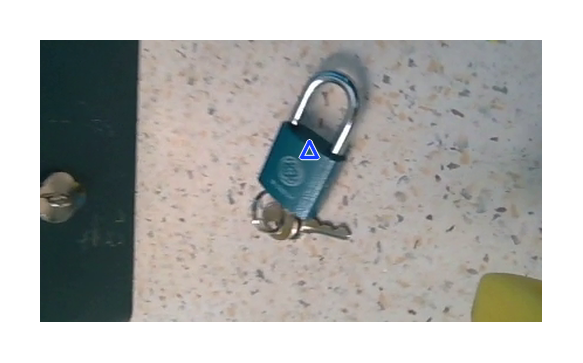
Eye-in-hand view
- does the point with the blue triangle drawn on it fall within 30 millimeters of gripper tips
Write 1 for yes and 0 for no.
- 0
